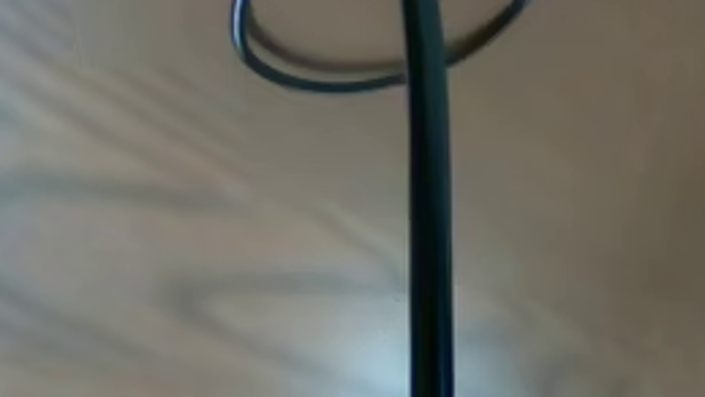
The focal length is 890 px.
The distance separating the surface at column 289, row 395 and the surface at column 499, row 357 is roughly 116 millimeters.
By my estimate, the surface at column 36, row 256 is 308 millimeters from the camera.
The surface at column 254, row 1 sits 272 millimeters from the camera.
The surface at column 142, row 311 appears at a camera distance of 343 millimeters.
Measured from the camera, the surface at column 289, row 395 is 414 millimeters away.
Behind the surface at column 532, row 172, at a greater camera distance, sits the surface at column 499, row 357, by 90 millimeters.
Measured in 3D, the distance from the surface at column 254, row 1 to the surface at column 142, row 311 is 134 millimeters.
In this image, the depth of the surface at column 300, row 368 is roughly 402 millimeters.
